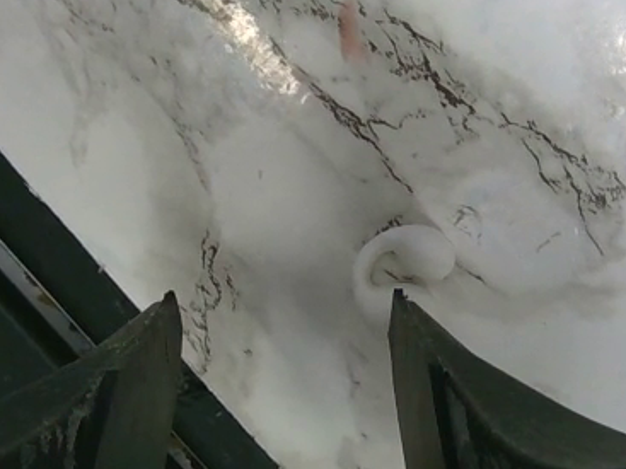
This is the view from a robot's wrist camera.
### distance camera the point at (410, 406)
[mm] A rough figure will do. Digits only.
124

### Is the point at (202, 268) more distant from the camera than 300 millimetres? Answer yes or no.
no

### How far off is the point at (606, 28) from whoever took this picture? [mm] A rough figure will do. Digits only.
139

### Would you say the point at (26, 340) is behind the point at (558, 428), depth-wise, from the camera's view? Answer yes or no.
yes

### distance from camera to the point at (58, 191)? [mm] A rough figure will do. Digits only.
177

